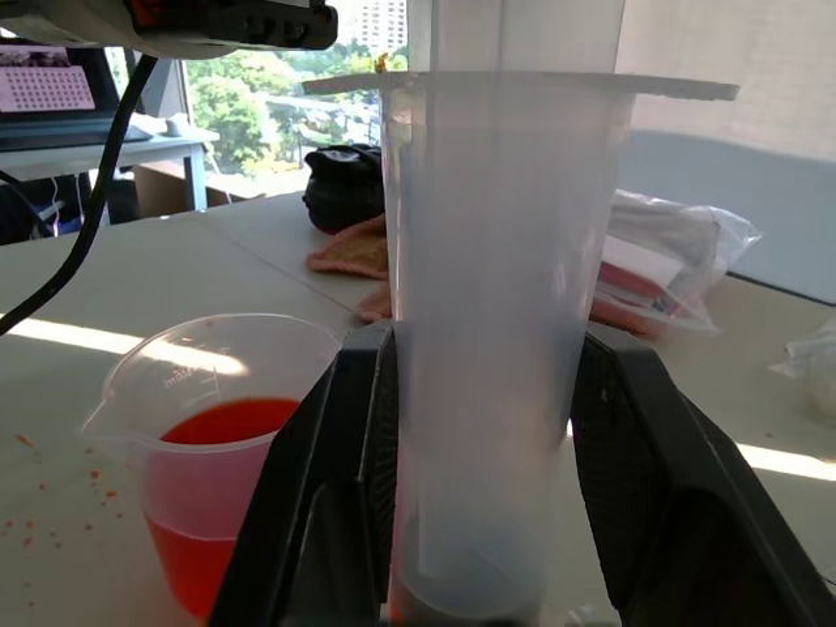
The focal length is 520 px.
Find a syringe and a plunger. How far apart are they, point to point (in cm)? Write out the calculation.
Syringe: at (503, 327), depth ≈ 7.9 cm
Plunger: at (523, 33), depth ≈ 6.8 cm
Difference in the image plane ≈ 3.9 cm
Depth difference = 7.9 − 6.8 = 1.1 cm
Straight-line distance = √(difference in the image plane² + depth difference²) = √(3.9² + 1.1²) = 4.1 cm
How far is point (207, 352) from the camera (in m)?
0.239
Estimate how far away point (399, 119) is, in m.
0.075
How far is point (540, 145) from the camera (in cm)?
6.9
